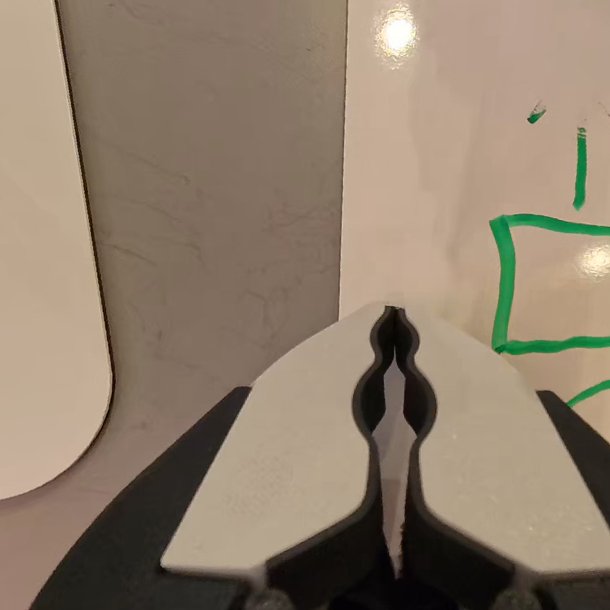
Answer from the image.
<question>Tell me how far it is between point [500, 119] and the green rectangle seen at [583, 282]. Round it. Spell it out.</question>
<answer>six centimetres</answer>
<question>I need to know if the green rectangle seen at [583, 282] is closer than 30 centimetres to the camera.</question>
<answer>yes</answer>
<question>What's the depth to point [387, 127]? Round it. Spell it out.</question>
<answer>fifteen centimetres</answer>
<question>What's the distance from my viewpoint to point [500, 119]? Round it. Spell it out.</question>
<answer>fifteen centimetres</answer>
